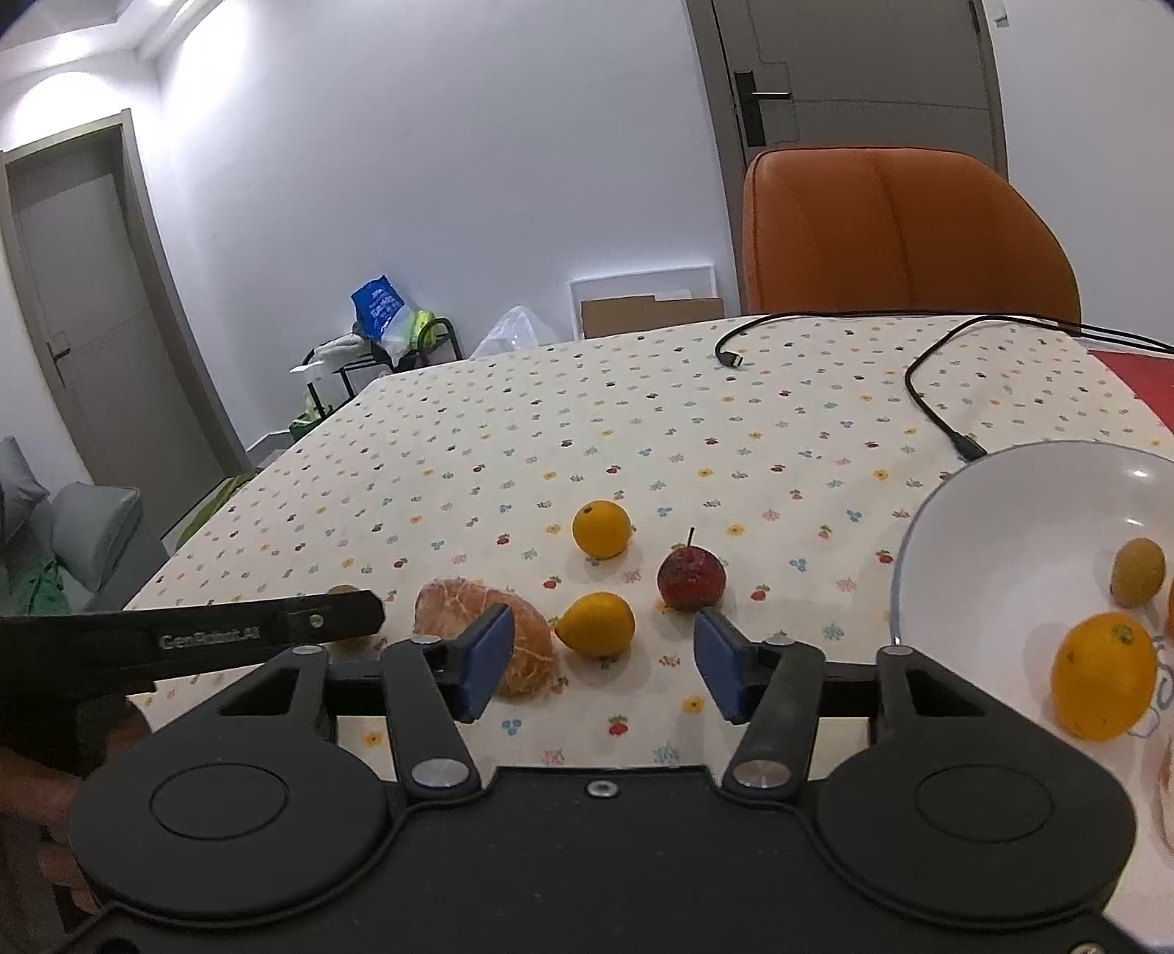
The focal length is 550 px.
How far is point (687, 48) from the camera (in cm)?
117.1
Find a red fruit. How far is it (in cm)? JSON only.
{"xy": [690, 579], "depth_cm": 20.0}
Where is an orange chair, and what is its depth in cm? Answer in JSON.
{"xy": [902, 235], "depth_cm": 53.2}
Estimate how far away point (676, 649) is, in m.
0.191
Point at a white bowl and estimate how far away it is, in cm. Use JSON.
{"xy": [954, 514], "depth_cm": 16.8}
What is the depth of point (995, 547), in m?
0.167
